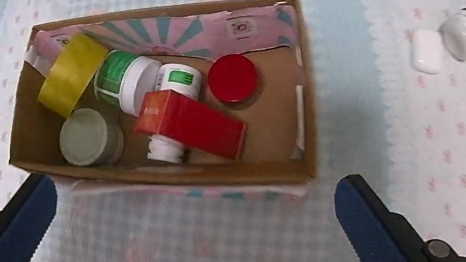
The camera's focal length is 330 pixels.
<question>If you stretched a string from the green-label jar @ (123, 80) straight to the pale lid @ (85, 144), how long would it be, in m?</question>
<answer>0.09 metres</answer>
<question>Length of the tape @ (72, 74), in m?</question>
<answer>0.09 metres</answer>
<question>distance camera the white case @ (428, 50)
(in m)</question>
<answer>0.32 metres</answer>
<question>What's the camera depth reading for the green-label jar @ (123, 80), in m?</question>
<answer>0.35 metres</answer>
<question>For the log: distance between the white case @ (428, 50) and the tape @ (72, 74), in m?</question>
<answer>0.41 metres</answer>
<question>Estimate the camera's range to the tape @ (72, 74). (in m)</question>
<answer>0.33 metres</answer>
